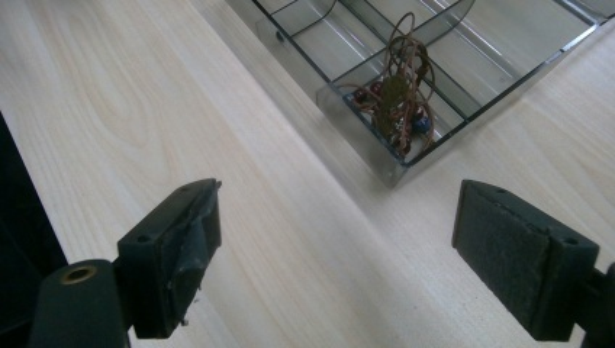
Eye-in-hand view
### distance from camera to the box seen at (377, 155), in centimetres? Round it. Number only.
15

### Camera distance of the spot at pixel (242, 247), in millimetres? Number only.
164

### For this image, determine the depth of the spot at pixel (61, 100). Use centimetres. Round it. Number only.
20

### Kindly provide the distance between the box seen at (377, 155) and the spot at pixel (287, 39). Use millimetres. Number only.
70

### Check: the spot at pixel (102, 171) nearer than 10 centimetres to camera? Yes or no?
no

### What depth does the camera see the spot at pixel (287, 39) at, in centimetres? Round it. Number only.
15

